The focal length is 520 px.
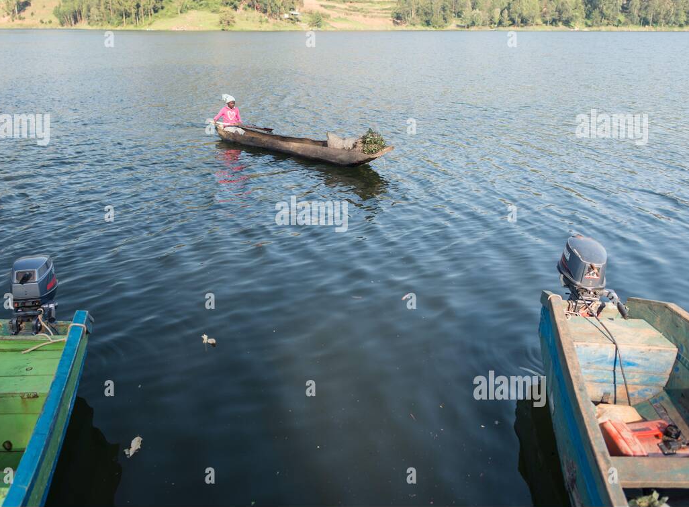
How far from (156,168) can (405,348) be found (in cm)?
1898

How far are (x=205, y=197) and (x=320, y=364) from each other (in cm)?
1321

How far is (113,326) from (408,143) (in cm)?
2328

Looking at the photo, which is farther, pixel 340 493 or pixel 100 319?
pixel 100 319

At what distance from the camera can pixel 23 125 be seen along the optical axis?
34.7 metres

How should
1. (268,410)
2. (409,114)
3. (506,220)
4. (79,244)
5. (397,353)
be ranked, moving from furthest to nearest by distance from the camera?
(409,114) > (506,220) > (79,244) > (397,353) > (268,410)

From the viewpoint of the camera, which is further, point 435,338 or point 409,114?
point 409,114

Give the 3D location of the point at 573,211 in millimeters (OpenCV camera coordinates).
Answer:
(9188, -1688, 21698)

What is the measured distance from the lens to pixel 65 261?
16.1 m

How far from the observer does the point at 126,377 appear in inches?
437

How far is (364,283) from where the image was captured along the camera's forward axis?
15412 millimetres

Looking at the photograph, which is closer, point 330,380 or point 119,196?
point 330,380

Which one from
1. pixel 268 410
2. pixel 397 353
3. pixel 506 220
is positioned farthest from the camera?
pixel 506 220

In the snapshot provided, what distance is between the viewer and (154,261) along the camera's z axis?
1642 centimetres

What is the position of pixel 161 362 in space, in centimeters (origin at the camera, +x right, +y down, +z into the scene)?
(-412, 247, 1158)

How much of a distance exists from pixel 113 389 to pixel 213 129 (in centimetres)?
2653

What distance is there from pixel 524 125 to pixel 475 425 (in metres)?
31.0

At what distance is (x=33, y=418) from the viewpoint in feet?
27.5

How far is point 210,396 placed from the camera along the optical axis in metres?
10.6

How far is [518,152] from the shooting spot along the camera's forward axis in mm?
30290

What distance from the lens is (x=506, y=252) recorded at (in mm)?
17880

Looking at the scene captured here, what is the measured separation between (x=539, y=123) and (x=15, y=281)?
35.1m

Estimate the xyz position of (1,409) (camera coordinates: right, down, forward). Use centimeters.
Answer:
(-564, 257, 830)
